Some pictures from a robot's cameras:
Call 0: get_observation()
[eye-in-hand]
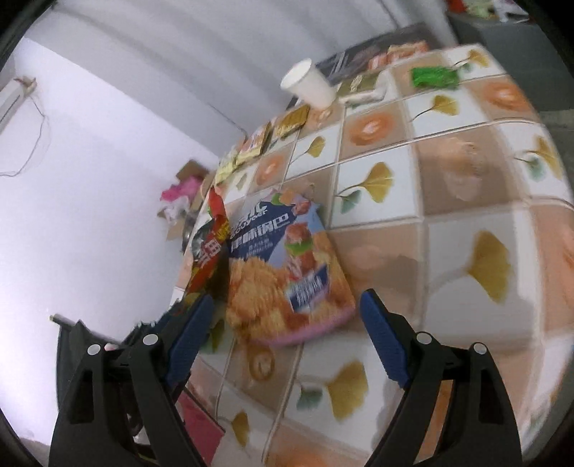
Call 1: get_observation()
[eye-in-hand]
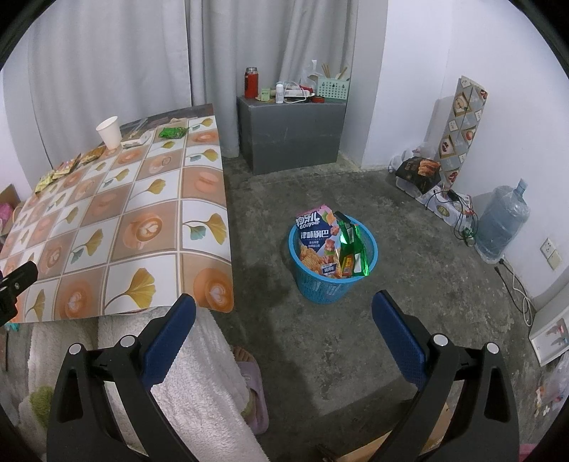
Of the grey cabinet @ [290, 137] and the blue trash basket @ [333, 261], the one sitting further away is the grey cabinet.
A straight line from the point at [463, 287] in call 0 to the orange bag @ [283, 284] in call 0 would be 15.1 centimeters long.
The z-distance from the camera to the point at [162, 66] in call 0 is 76.6 centimeters.
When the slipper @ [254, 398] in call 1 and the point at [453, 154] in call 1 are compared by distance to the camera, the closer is the slipper @ [254, 398] in call 1.
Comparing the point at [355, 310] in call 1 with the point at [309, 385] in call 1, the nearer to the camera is the point at [309, 385] in call 1.
